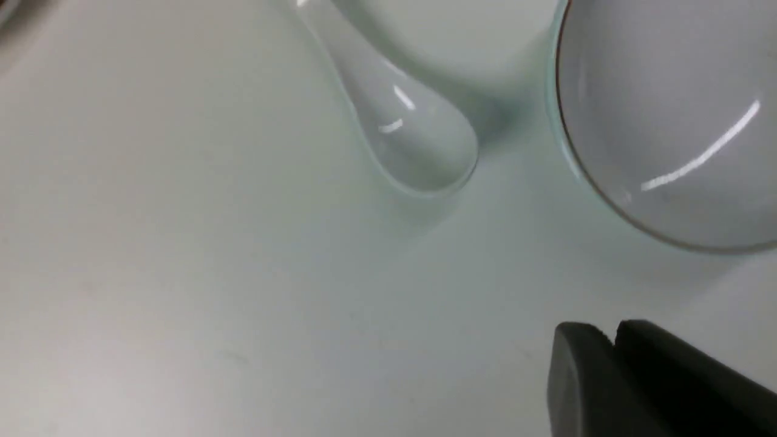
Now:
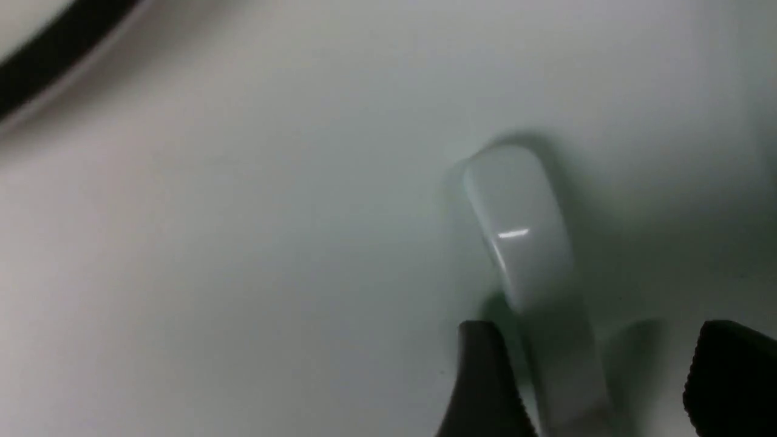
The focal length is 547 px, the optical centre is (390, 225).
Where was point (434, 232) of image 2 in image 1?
out of view
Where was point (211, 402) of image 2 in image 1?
[171, 100]
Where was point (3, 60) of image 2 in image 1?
out of view
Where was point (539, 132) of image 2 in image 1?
out of view
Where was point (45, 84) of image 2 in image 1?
out of view
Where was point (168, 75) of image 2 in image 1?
out of view
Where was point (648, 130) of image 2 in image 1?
out of view
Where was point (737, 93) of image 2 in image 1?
out of view
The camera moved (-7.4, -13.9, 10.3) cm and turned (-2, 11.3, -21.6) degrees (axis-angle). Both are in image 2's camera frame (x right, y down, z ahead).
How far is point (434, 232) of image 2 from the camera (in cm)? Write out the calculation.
Match in image 1: out of view, so can't triangulate
Estimated depth ≈ 12.0 cm
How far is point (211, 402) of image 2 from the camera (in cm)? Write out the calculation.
Match in image 1: (171, 100)
Lens distortion: small
Without the rotation = (171, 100) rotated by (2, -11.3, 21.6) degrees = (108, -35)
Disparity in y = -35 - 402 = -437 px
Pixels from centre = -35 - 225 = -260 px
Depth = (focal length × move down - pixels from centre × move ahead) / disparity = (547 × (-13.9) - (-260) × 10.3) / (-437) = (-7603.3 - (-2678)) / (-437) = -4925.3 / (-437) = 11.3 cm
